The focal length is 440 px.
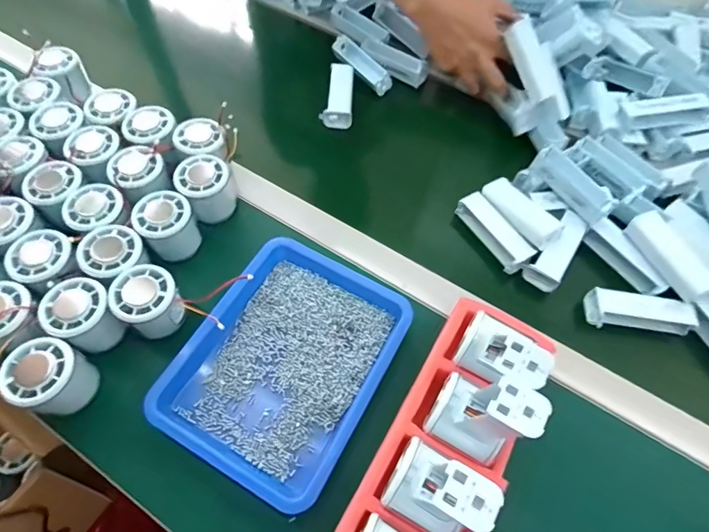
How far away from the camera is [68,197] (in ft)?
1.471

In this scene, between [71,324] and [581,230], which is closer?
[71,324]

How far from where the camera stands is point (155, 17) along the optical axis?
1.016m

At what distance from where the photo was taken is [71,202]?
446mm

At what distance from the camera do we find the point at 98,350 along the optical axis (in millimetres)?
415

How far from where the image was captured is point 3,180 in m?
0.454

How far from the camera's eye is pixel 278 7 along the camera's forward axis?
73.8 centimetres

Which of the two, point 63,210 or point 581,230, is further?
point 581,230

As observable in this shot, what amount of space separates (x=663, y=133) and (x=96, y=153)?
705 millimetres

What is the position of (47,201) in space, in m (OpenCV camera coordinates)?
(-0.316, -0.066, 0.448)

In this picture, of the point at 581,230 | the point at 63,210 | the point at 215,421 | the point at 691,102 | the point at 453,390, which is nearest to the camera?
the point at 453,390

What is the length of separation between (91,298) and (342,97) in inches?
15.58

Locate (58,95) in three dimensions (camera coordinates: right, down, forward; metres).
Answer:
(-0.354, -0.204, 0.521)

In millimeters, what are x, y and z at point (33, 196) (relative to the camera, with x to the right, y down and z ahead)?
(-330, -71, 447)

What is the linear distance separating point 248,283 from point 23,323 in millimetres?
200

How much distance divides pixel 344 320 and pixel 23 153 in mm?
390

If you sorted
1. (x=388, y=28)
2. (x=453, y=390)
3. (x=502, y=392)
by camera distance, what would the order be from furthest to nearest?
(x=388, y=28)
(x=453, y=390)
(x=502, y=392)

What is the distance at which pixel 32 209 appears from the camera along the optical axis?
0.442 m

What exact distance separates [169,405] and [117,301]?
0.105 metres

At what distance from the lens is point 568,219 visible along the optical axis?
507 mm

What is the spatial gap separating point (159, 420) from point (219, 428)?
2.06 inches

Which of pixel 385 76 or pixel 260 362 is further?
pixel 385 76

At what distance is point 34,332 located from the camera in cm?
39.2
